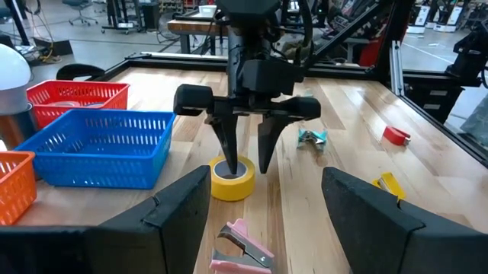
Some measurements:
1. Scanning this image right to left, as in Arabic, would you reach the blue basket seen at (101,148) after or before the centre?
after
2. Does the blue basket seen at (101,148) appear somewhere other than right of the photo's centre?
yes
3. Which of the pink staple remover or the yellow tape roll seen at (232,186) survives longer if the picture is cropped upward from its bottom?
the yellow tape roll
